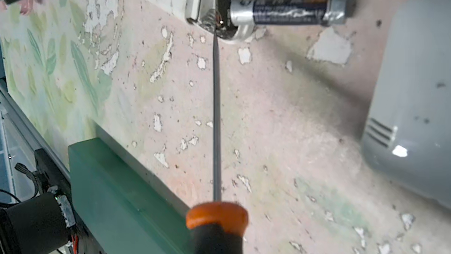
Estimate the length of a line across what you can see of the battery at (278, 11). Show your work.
Physical span ~ 4.3 cm
Edge pixels: (229, 14), (345, 9)
Apparent span = sqrt((345 - 229)**2 + (14 - 9)**2) = 116 px
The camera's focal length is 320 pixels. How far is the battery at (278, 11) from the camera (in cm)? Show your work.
Depth = focal length * physical span / apparent span = 320 * 4.3 / 116 = 11.9 cm
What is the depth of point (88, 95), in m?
0.289
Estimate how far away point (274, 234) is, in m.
0.160
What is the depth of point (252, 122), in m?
0.154
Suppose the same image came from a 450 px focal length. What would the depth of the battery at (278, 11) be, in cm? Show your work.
Depth = focal length * physical span / apparent span = 450 * 4.3 / 116 = 16.7 cm
